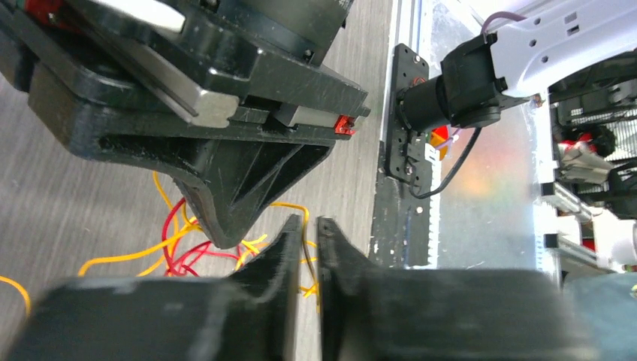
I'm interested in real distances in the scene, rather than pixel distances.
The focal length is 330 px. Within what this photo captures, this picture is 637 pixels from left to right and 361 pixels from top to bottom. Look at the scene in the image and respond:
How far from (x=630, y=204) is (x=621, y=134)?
2.486ft

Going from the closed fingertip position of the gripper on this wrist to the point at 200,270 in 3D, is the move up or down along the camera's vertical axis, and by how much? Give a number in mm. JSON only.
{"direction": "down", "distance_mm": 53}

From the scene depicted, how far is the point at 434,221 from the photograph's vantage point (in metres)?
0.456

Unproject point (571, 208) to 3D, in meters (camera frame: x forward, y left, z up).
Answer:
(0.758, -0.597, -0.065)

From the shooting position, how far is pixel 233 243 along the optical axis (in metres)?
0.160

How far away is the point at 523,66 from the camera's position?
0.293 metres

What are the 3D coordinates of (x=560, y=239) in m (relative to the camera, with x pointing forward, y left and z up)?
(0.672, -0.507, -0.122)

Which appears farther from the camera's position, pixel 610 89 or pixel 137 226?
pixel 610 89

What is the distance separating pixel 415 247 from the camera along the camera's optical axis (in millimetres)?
421

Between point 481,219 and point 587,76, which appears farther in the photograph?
point 587,76

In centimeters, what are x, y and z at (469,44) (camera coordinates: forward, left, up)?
(33.0, -15.5, 14.0)

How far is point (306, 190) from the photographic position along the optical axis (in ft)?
1.097

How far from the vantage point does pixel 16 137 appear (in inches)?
8.04

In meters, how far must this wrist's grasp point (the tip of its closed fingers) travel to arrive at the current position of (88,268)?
0.171

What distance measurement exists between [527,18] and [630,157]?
3.844m

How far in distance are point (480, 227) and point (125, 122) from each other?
564mm

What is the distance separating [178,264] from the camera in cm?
24.9

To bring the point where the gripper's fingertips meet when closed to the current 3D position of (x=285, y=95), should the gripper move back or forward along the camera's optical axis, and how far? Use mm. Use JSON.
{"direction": "back", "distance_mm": 73}

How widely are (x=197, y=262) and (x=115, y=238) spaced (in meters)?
0.062

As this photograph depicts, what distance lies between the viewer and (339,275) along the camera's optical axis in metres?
0.075

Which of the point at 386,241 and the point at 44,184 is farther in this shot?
the point at 386,241

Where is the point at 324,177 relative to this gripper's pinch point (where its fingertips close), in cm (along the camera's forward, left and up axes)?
(20.2, -0.9, 2.3)

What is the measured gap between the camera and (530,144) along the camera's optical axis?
719mm

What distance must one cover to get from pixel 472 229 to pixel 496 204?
9.9 cm

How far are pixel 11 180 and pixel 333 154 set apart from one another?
0.266 m

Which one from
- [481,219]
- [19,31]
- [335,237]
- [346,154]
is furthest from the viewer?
[481,219]

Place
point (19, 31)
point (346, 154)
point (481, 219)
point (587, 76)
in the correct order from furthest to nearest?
point (587, 76)
point (481, 219)
point (346, 154)
point (19, 31)
